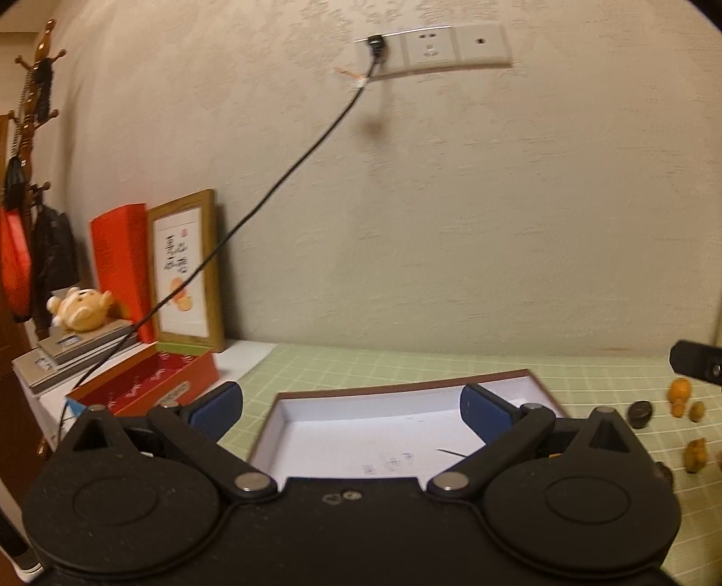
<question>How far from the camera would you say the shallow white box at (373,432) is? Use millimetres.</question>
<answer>380 mm</answer>
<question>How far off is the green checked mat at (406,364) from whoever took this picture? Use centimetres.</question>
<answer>52.8 cm</answer>
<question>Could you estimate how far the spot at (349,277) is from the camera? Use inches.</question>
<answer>23.9 in</answer>
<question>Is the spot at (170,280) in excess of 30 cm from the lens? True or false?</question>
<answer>true</answer>
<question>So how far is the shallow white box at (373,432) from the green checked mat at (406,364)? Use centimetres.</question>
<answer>16.9 cm</answer>
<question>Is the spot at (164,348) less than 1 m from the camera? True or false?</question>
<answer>true</answer>
